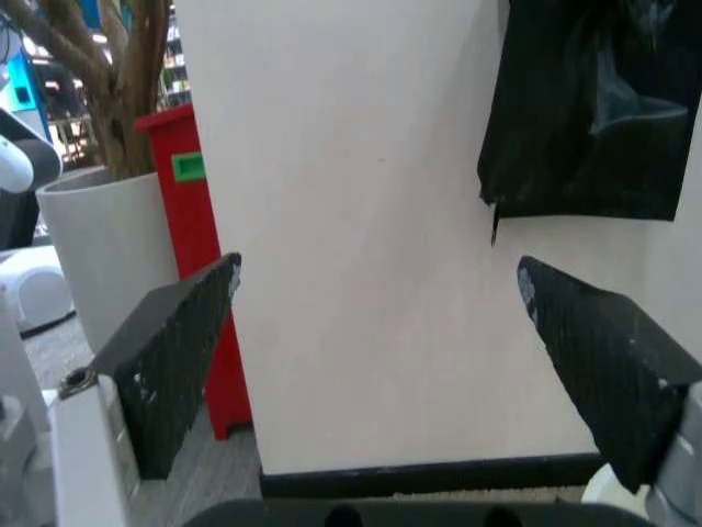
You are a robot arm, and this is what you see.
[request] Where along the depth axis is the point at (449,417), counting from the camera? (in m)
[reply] 0.648 m
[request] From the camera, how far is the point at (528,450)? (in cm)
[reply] 65.6 cm
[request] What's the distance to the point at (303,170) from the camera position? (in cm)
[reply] 55.2 cm
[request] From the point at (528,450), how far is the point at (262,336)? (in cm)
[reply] 51.2 cm
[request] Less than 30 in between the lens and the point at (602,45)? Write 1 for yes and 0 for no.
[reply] 1
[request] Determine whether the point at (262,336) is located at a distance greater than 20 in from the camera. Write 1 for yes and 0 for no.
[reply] 1
